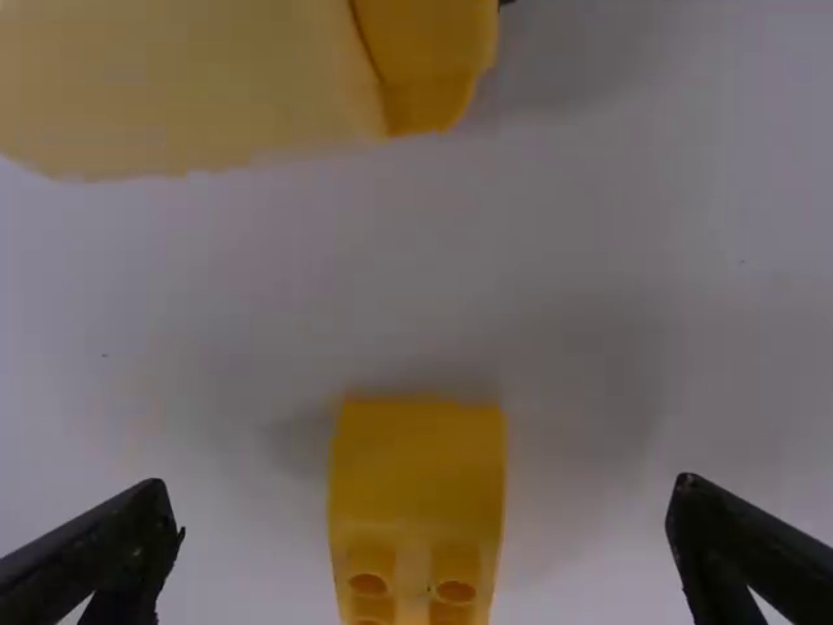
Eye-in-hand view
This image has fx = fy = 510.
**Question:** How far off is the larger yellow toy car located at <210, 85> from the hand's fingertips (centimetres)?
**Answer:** approx. 7.8 centimetres

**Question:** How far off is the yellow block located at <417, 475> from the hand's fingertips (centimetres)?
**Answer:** approx. 1.4 centimetres

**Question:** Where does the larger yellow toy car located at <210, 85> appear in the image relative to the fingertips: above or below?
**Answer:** above

